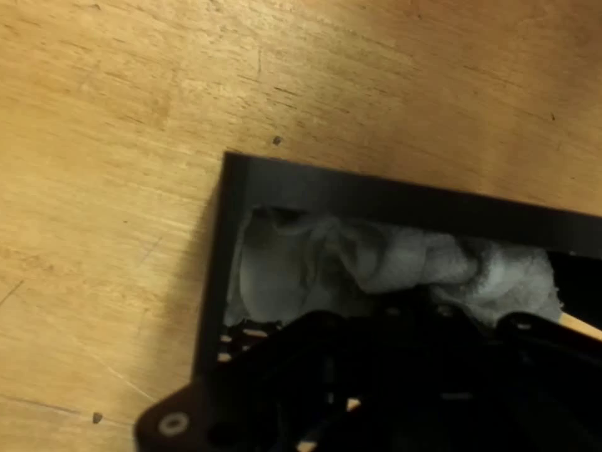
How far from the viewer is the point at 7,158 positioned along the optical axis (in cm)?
21.4

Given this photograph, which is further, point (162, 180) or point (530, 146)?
point (530, 146)

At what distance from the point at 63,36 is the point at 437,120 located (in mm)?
182

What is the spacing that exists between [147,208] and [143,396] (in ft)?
0.32

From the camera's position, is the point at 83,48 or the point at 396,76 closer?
the point at 83,48

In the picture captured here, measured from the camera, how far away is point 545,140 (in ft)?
0.81

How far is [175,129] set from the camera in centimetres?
22.1

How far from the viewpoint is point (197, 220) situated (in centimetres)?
22.9

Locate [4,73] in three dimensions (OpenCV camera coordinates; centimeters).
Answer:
(-13.2, -6.8, 20.8)

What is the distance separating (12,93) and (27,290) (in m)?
0.09

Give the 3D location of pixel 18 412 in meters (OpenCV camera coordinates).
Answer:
(-0.141, 0.094, 0.233)

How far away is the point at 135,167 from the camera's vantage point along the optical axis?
222 mm

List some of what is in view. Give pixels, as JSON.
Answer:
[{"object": "white towel", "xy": [402, 257]}]

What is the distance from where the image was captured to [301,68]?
225mm

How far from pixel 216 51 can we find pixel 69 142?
0.263 feet

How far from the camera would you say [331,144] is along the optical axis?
232 mm

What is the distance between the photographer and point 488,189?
0.25m
